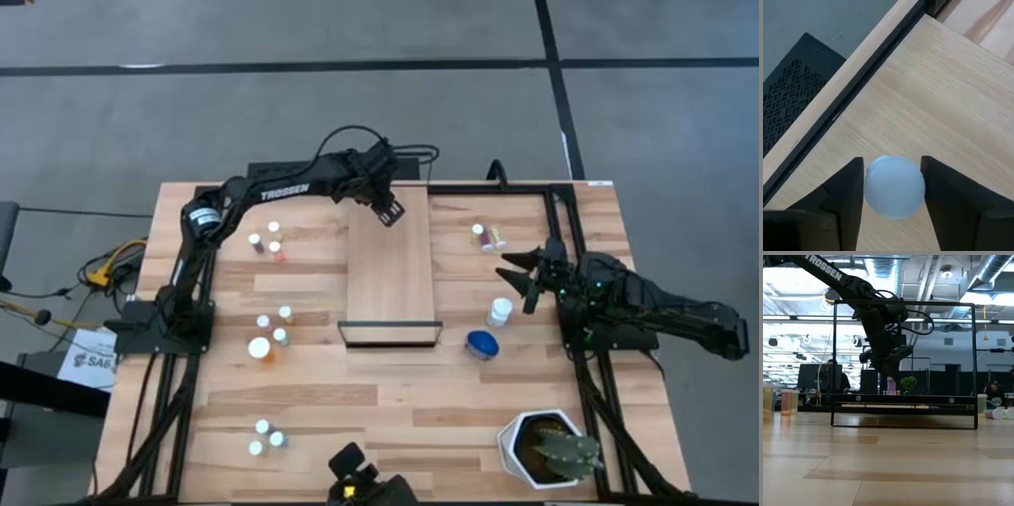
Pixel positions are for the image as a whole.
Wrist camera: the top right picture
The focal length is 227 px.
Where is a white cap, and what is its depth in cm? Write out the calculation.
Pixel: (895, 188)
Edges: (891, 219), (897, 156)
Size in the image = sqrt((897 - 891)**2 + (219 - 156)**2) = 63 px
Actual size ~ 2.6 cm
Depth = focal length * actual size / size in the image = 227 * 2.6 / 63 = 9.4 cm
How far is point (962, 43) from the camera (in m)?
0.172
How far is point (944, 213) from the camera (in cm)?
7.9
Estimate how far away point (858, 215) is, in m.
0.088
